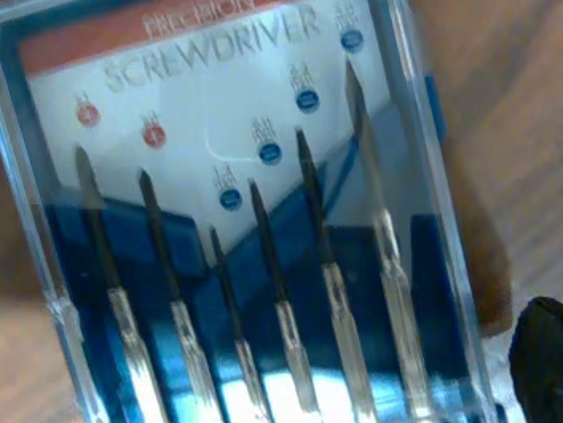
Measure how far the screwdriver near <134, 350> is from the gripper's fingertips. 0.6 inches.
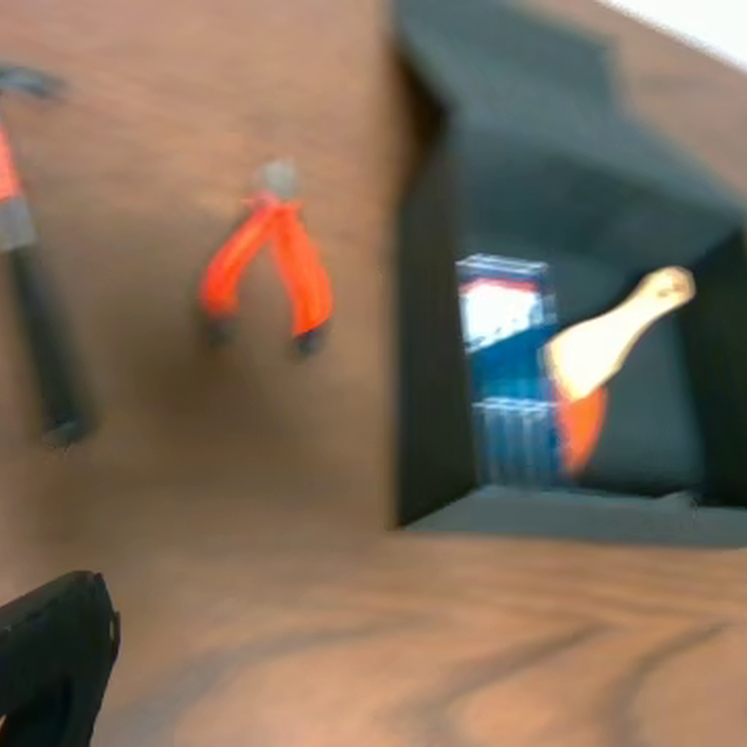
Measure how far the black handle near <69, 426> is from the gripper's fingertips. 8.4 inches.
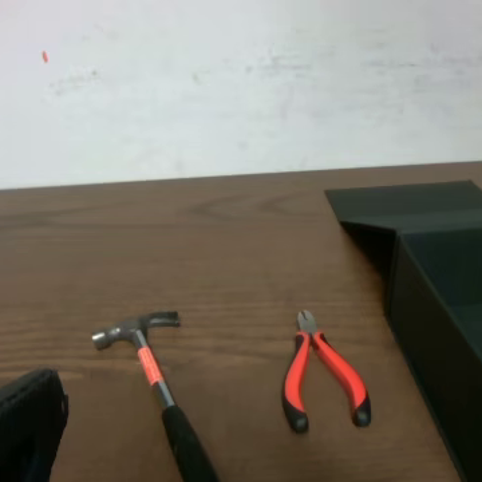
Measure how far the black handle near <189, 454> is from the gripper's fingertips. 7.4 inches.
